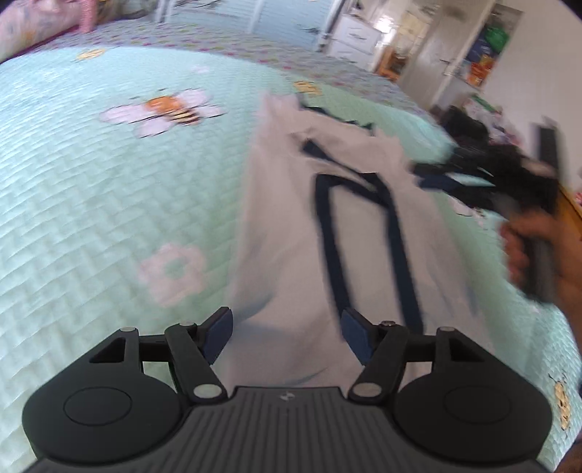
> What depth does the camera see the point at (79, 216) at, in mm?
177
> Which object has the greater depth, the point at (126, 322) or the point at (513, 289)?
point at (513, 289)
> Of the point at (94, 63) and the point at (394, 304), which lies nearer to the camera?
point at (394, 304)
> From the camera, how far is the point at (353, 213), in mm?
289
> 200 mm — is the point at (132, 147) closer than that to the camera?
Nope.
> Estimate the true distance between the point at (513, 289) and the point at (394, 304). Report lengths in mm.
315
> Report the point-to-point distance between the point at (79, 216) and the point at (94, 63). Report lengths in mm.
511
